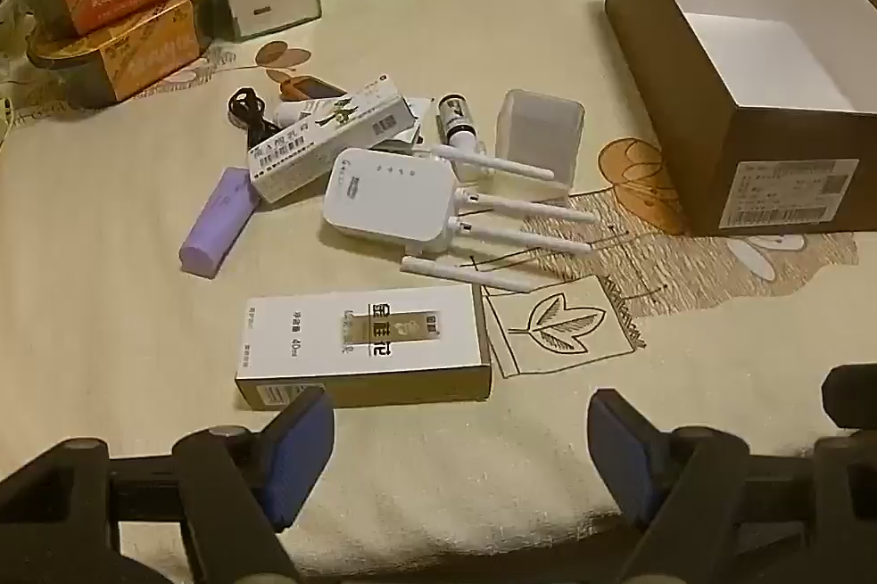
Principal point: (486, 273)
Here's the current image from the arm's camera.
**Roughly where is the smooth lilac cylinder relative to the camera, in inches? Use x right, y down, z forward for the axes and give x, y, z.**
(-6.8, -0.5, 17.9)

**I need the 3D location of the glossy white plastic router in the camera's coordinate frame (x right, y down, z forward). What is it in inches?**
(-1.8, -1.1, 17.4)

**In the camera's frame, with x right, y down, z forward, what is the (x, y, z) position of the small bottle in inches?**
(-0.2, -3.9, 20.9)

